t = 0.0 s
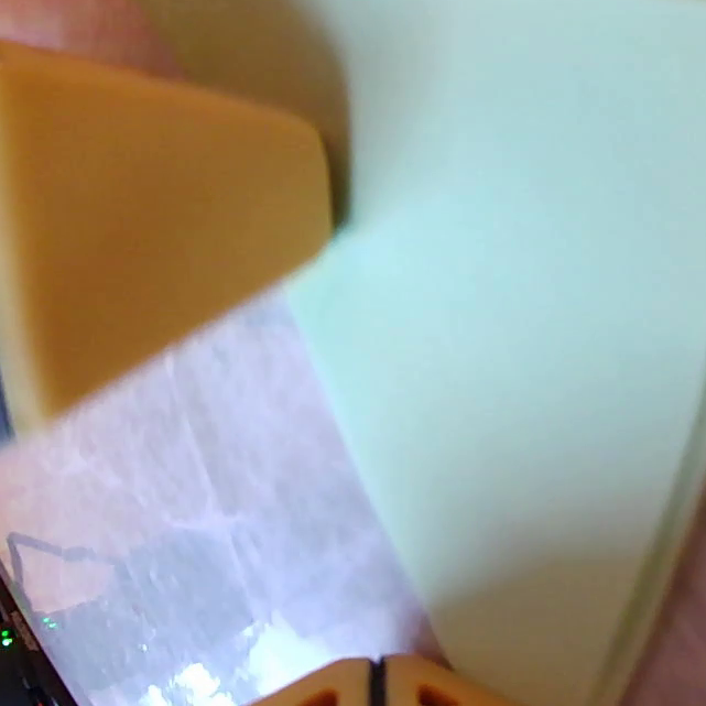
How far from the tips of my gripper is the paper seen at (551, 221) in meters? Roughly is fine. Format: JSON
{"result_m": 0.06}
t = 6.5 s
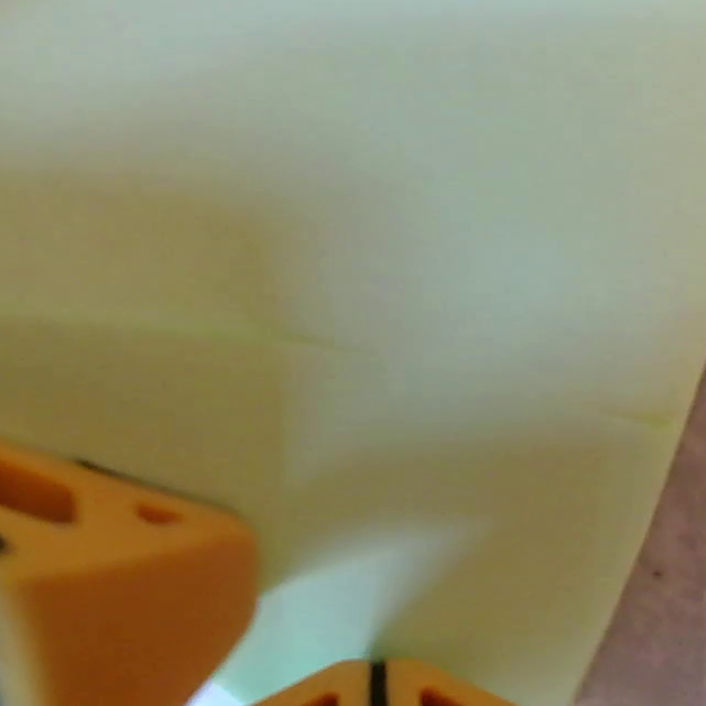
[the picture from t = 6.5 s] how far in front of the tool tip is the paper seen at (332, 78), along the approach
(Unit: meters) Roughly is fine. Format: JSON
{"result_m": 0.03}
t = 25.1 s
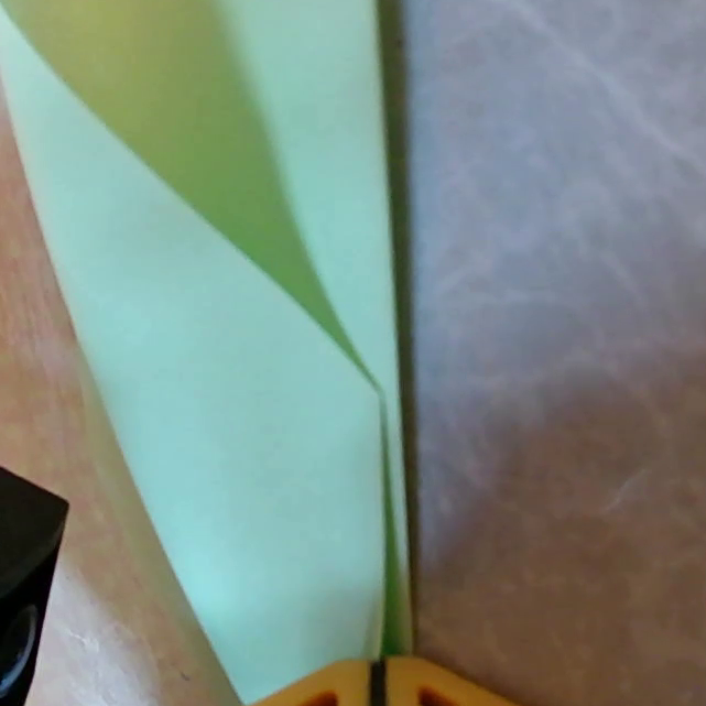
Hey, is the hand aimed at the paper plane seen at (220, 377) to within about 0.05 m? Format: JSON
{"result": true}
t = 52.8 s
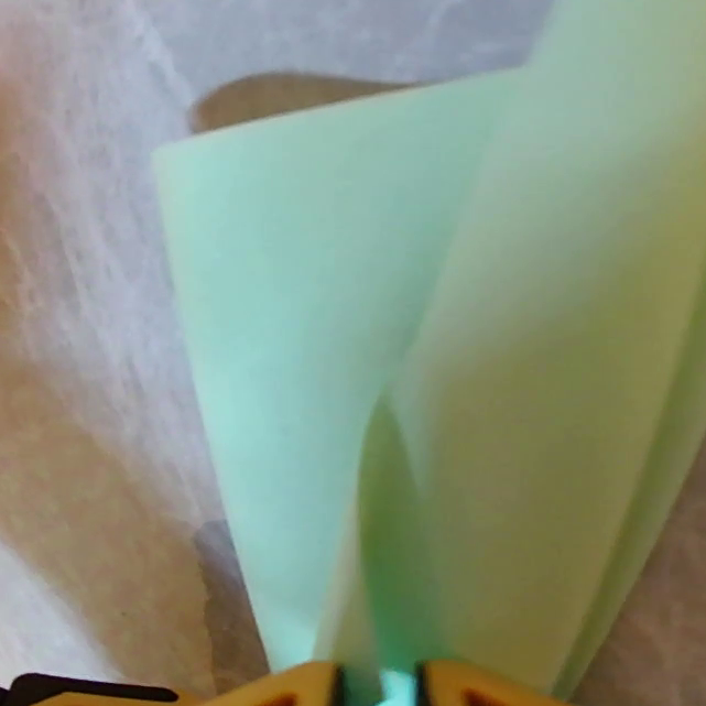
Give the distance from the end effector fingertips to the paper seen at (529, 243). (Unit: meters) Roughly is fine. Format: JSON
{"result_m": 0.06}
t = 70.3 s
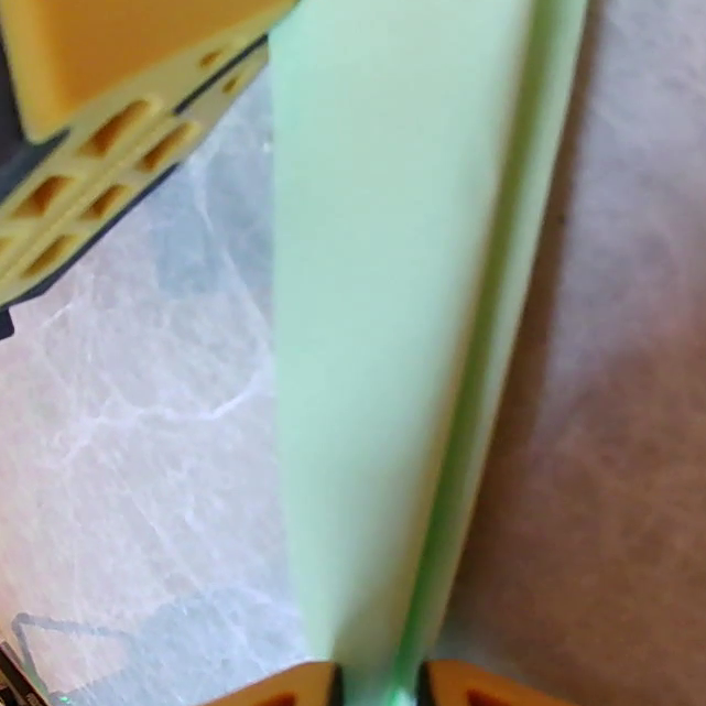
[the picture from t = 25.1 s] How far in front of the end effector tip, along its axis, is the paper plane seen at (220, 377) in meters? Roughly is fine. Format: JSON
{"result_m": 0.03}
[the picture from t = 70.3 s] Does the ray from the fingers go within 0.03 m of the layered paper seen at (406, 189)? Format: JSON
{"result": false}
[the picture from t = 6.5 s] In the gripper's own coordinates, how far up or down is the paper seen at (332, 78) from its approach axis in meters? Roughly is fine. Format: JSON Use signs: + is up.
{"up_m": 0.07}
